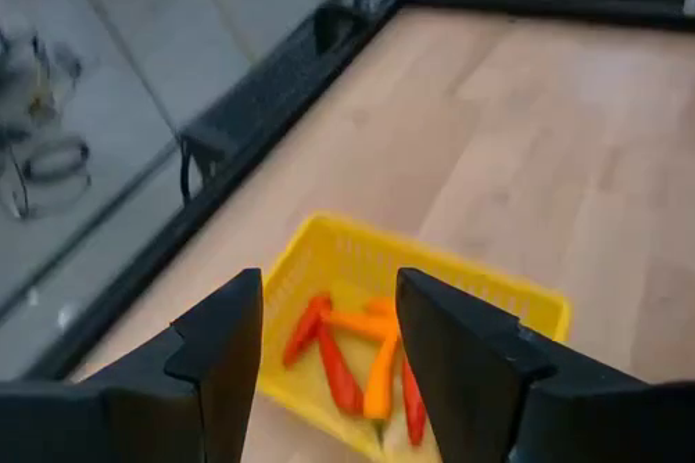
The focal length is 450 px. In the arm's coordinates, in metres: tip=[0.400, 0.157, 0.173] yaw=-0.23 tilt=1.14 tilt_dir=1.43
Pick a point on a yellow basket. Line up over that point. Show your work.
Yellow basket: at (343, 259)
Going straight down, the gripper lands at: (362, 453)
Offset right in the picture ≈ -0.001 m
Offset up in the picture ≈ 0.125 m
Picture right, in the arm's axes = (cos(yaw), sin(yaw)) = (cos(-0.23), sin(-0.23)) = (0.974, -0.228)
Picture up, in the arm's axes = (-sin(yaw), cos(yaw)) = (0.228, 0.974)
Move = offset right · picture right + offset up · picture up = -0.001 · (0.974, -0.228) + 0.125 · (0.228, 0.974) = (0.028, 0.122) m
New position = tip + move = (0.400, 0.157) + (0.028, 0.122) = (0.428, 0.279) m
Distance to move = √(0.028² + 0.122²) = 0.125 m
Lined up already (within 0.02 m)? 0.125 ≥ 0.02, so no
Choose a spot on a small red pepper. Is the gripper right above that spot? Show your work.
Small red pepper: at (346, 391)
Going straight down, the gripper lands at: (362, 453)
Offset right in the picture ≈ -0.007 m
Offset up in the picture ≈ 0.044 m
Picture right, in the arm's axes = (cos(yaw), sin(yaw)) = (cos(-0.23), sin(-0.23)) = (0.974, -0.228)
Picture up, in the arm's axes = (-sin(yaw), cos(yaw)) = (0.228, 0.974)
Move = offset right · picture right + offset up · picture up = -0.007 · (0.974, -0.228) + 0.044 · (0.228, 0.974) = (0.003, 0.044) m
New position = tip + move = (0.400, 0.157) + (0.003, 0.044) = (0.403, 0.201) m
Distance to move = √(0.003² + 0.044²) = 0.044 m
Lined up (within 0.02 m)? 0.044 ≥ 0.02, so no
